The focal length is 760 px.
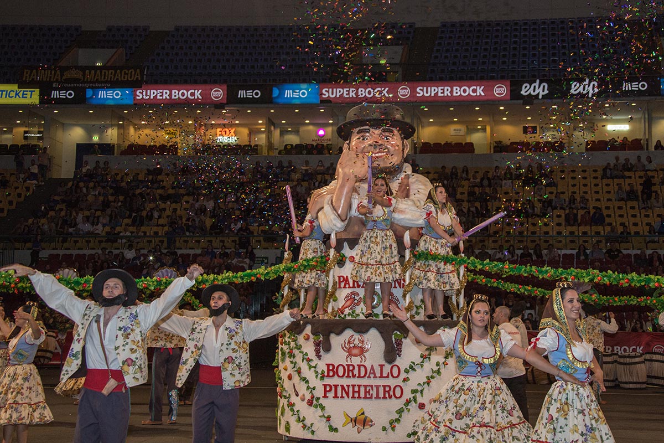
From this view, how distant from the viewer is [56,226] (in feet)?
72.0

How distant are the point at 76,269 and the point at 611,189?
51.0 ft

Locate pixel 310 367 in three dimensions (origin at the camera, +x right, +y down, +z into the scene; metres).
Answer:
(-0.23, 1.61, 8.33)

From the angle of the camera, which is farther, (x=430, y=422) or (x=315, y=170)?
(x=315, y=170)

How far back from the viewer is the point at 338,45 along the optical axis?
15.5 meters

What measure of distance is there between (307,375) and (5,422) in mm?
3163

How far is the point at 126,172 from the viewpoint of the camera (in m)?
25.5

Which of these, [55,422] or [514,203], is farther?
[514,203]

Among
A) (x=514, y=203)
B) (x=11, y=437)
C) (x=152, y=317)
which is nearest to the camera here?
(x=152, y=317)

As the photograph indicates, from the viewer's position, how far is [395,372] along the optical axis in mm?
8148

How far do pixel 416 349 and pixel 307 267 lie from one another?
1.51 meters

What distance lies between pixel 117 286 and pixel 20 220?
1912cm

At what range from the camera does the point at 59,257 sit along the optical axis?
66.5ft

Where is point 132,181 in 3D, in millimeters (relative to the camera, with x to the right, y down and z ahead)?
(-6382, -1266, 24156)

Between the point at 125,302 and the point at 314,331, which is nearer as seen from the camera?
the point at 125,302

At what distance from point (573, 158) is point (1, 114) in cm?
2112

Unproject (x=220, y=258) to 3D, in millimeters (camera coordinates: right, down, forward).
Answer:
(-2780, 931, 18828)

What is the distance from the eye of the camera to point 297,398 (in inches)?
329

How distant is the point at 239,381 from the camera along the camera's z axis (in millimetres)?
6621

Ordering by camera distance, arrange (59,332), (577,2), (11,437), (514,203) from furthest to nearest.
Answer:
(577,2), (514,203), (59,332), (11,437)

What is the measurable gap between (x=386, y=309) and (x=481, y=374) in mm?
2209

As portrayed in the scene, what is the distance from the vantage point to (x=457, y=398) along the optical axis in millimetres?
5996

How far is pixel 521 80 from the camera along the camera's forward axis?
24.1 meters
